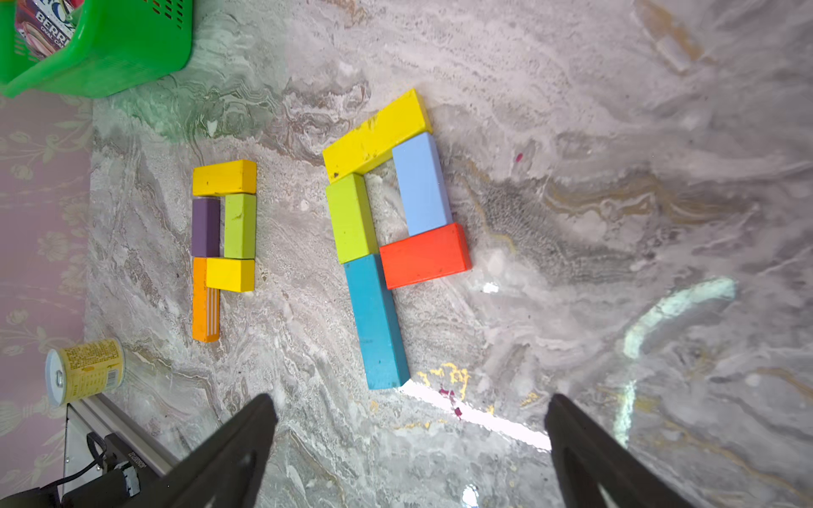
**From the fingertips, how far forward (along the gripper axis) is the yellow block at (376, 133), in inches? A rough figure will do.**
6

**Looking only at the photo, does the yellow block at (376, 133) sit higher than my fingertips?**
yes

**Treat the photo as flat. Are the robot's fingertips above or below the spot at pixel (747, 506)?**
above

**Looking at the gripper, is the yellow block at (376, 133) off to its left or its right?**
left

